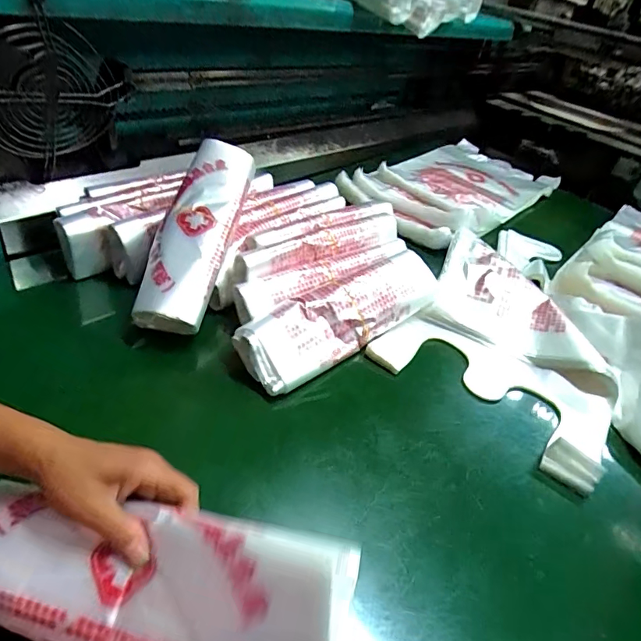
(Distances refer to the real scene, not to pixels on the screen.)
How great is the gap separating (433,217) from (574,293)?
0.31m

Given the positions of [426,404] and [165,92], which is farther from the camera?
[165,92]

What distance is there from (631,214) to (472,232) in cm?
48.7

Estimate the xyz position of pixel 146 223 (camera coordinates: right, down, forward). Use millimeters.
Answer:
(-239, -134, 626)

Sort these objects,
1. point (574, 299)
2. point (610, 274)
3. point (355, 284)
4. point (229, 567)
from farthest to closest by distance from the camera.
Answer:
point (610, 274) → point (574, 299) → point (355, 284) → point (229, 567)

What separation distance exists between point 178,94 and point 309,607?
2.409ft

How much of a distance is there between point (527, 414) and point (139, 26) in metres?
0.72

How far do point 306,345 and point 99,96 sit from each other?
0.43 meters

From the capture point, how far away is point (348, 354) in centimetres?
59.7

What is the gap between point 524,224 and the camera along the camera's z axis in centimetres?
110.8

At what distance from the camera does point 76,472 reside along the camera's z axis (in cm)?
31.6

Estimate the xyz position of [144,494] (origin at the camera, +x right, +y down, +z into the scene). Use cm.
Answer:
(-12.8, 12.6, 33.0)

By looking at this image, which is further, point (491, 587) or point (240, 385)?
point (240, 385)

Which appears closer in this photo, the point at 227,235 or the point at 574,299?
the point at 227,235

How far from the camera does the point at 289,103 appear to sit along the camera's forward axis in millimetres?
942

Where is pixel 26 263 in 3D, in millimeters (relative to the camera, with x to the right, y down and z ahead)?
(-410, -80, 635)

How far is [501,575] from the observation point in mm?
413

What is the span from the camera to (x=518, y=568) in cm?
42.1

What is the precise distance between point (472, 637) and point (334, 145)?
0.92m

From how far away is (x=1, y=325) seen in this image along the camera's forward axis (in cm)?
61.1

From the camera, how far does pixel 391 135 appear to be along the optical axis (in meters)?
1.35

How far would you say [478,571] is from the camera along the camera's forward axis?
1.349ft

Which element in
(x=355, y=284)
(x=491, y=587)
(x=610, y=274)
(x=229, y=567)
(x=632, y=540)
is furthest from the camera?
(x=610, y=274)
